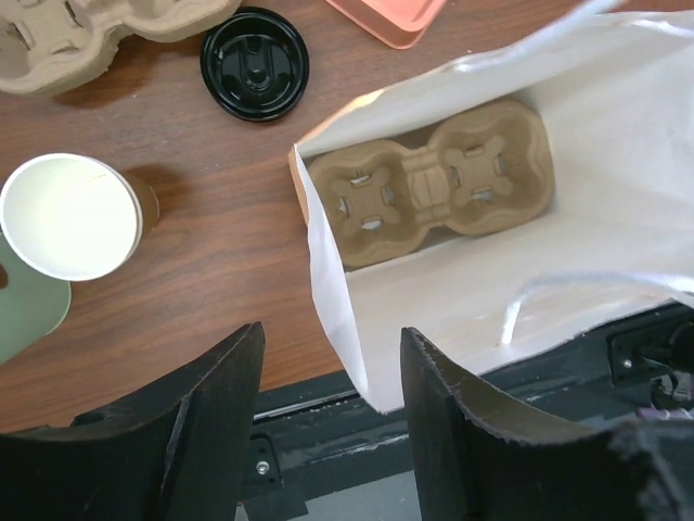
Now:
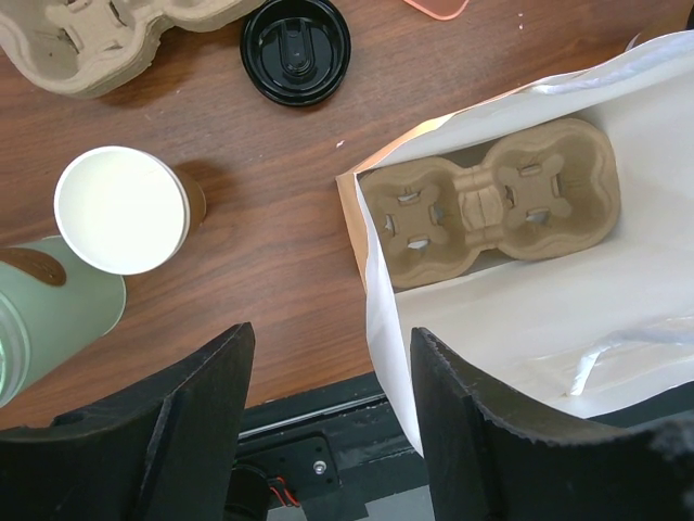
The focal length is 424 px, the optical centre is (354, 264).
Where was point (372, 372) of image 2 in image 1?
[317, 377]
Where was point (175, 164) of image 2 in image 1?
[127, 168]
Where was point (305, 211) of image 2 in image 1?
[258, 221]
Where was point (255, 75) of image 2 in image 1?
[214, 88]
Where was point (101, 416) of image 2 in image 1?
on the gripper
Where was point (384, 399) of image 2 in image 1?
[327, 403]
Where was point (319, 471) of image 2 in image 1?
[262, 471]
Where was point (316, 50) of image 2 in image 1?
[275, 68]
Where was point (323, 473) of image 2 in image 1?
[266, 473]
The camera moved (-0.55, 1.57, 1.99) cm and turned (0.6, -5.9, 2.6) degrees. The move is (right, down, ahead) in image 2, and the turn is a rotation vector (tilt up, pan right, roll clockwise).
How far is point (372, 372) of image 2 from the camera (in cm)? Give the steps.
Match in image 1: (317, 377)
Lens distortion: small
Corrected for the turn = (317, 377) rotated by (-0.6, 5.9, -2.6) degrees = (366, 382)
Disparity in y = 382 - 372 = 10 px
Pixels from centre = 382 - 264 = 118 px
Depth = (focal length × move down - pixels from centre × move ahead) / disparity = (424 × 1.57 - 118 × 1.99) / 10 = (665.68 - 234.82) / 10 = 430.86 / 10 = 43.1 cm
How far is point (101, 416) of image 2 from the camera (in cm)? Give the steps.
Match in image 1: it moves with the camera, so can't triangulate
Estimated depth ≈ 7.1 cm
